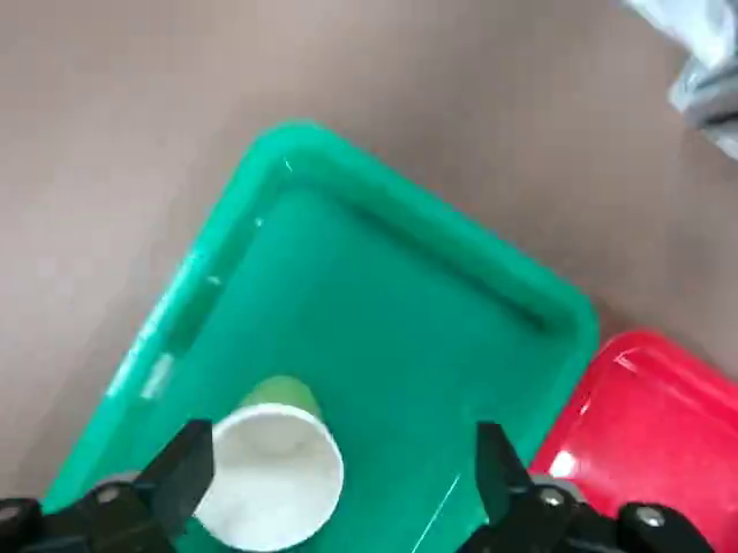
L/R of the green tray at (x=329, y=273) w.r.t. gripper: left
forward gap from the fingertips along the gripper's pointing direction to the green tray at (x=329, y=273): 15.8 centimetres
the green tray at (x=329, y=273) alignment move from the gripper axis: 2.3 centimetres to the left, 3.7 centimetres up
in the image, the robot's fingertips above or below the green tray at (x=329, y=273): below
